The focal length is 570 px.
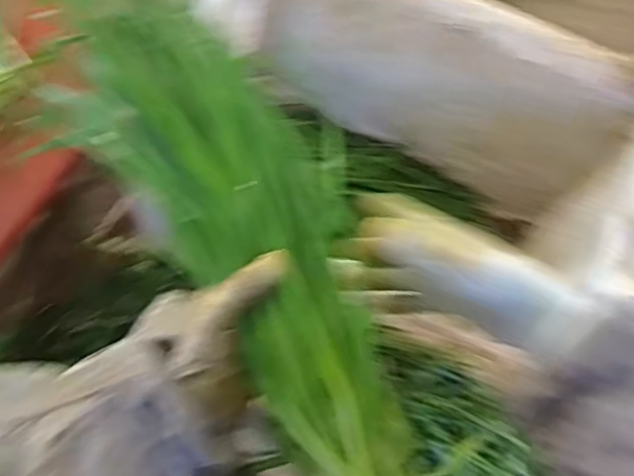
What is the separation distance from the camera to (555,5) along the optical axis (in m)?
1.407

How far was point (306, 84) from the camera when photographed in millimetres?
1185

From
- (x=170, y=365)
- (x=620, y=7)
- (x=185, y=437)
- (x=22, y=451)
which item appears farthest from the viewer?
(x=620, y=7)

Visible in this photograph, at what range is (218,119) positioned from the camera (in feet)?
1.345

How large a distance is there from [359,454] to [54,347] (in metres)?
0.721

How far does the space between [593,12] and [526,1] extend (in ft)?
0.475

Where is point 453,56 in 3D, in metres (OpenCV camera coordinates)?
(0.207, -0.283, 0.931)

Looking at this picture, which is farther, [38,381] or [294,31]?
[294,31]

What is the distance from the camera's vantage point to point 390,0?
922 millimetres

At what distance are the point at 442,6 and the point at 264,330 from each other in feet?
2.222

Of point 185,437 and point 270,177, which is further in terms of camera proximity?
point 270,177

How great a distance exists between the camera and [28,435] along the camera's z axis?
1.425 feet

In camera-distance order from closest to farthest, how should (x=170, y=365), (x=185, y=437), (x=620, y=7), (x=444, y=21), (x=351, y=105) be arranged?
(x=185, y=437) → (x=170, y=365) → (x=444, y=21) → (x=351, y=105) → (x=620, y=7)

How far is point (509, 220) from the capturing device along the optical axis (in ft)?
3.686

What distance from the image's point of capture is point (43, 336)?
896 mm

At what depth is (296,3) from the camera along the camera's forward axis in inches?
39.25

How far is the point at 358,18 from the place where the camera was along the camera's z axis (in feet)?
3.262

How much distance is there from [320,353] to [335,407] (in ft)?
0.112

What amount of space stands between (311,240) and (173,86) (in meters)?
0.158

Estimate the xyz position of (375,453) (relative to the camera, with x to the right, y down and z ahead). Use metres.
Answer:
(0.034, 0.132, 0.357)

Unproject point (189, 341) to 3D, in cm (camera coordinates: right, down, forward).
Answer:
(-8.6, 6.9, 37.3)

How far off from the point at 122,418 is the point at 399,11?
0.799m

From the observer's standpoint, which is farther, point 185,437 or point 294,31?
point 294,31
